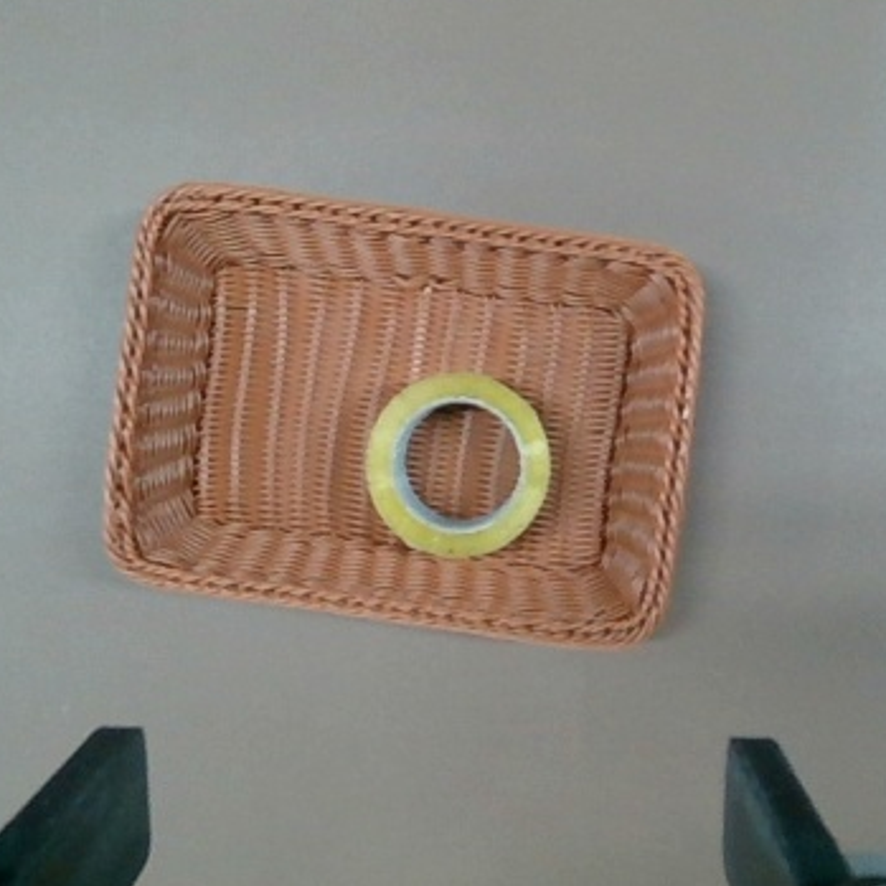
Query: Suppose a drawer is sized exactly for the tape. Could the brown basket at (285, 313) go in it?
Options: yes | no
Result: no
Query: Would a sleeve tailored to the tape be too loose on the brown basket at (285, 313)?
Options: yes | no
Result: no
